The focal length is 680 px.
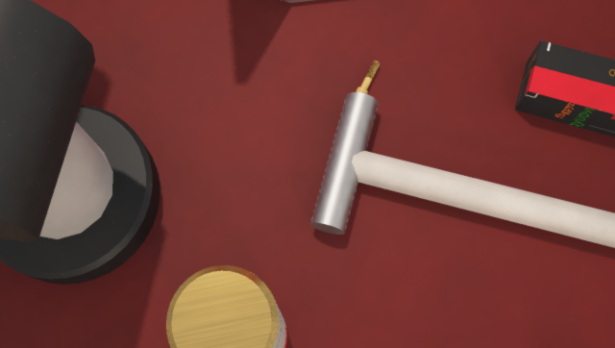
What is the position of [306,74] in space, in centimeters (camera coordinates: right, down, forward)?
(-0.1, -8.4, 57.2)

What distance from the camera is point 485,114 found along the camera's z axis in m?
0.558

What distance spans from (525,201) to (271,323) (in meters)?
0.226

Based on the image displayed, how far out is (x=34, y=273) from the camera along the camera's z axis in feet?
1.608

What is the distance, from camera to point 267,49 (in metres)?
0.579

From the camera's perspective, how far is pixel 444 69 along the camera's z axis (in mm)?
571

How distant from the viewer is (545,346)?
19.84 inches

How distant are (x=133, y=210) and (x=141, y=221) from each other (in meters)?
0.011

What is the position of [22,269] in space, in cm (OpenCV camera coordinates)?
(-21.0, 7.1, 49.1)

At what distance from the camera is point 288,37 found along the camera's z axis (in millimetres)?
583

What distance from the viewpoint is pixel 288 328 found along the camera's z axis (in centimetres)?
50.9

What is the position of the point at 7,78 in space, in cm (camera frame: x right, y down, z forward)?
(-15.4, -4.9, 34.0)

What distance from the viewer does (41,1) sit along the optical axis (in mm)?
598

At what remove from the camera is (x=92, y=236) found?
0.496 meters
